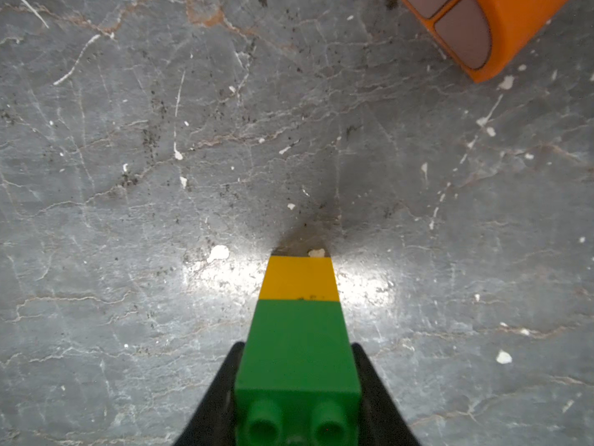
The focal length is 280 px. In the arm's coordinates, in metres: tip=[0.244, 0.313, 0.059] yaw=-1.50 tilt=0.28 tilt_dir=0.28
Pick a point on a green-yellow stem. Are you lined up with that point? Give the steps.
Green-yellow stem: pixel (300, 293)
Going straight down, the gripper lands at: (300, 356)
Gap right in the picture ≈ -0.002 m
Gap up in the picture ≈ 0.012 m
Picture right, in the arm's axes = (cos(yaw), sin(yaw)) = (cos(-1.50), sin(-1.50)) = (0.071, -0.997)
Picture up, in the arm's axes = (-sin(yaw), cos(yaw)) = (0.997, 0.071)
Move = gap right * picture right + gap up * picture up = -0.002 * (0.071, -0.997) + 0.012 * (0.997, 0.071) = (0.012, 0.003) m
Goal = tip + move = (0.244, 0.313) + (0.012, 0.003) = (0.256, 0.316) m
Length of the move = sqrt(0.012^2 + 0.003^2) = 0.012 m
Lined up (within 0.02 m)? 0.012 < 0.02, so yes
